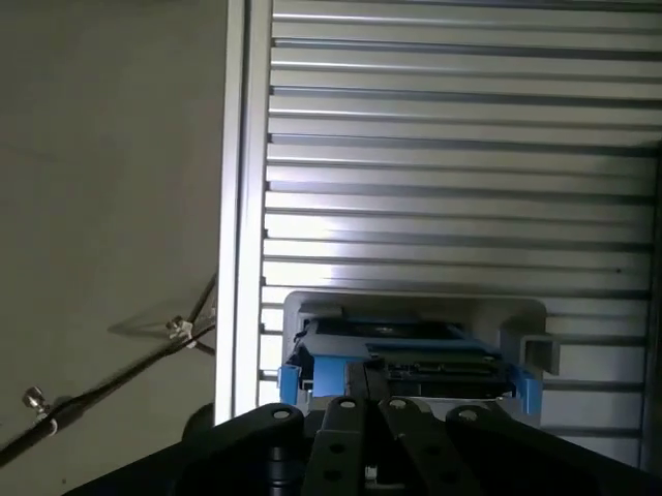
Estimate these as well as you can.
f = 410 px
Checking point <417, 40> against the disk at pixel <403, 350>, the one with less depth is the disk at pixel <403, 350>.
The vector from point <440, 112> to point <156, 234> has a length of 0.986m.
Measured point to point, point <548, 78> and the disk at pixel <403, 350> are 0.275m apart.
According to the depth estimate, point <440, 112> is 0.341m from the camera.
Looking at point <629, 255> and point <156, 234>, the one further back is point <156, 234>.
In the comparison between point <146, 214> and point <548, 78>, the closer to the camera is point <548, 78>.
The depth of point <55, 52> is 1.155m.
